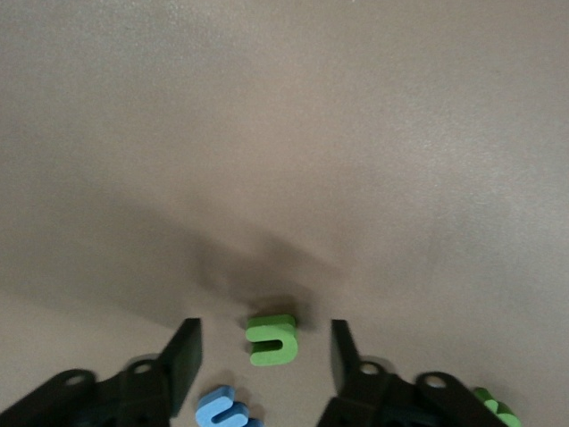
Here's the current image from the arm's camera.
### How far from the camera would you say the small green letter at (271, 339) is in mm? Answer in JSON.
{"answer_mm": 164}

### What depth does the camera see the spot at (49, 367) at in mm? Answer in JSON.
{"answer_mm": 176}

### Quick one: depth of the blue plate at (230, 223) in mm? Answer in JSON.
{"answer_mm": null}

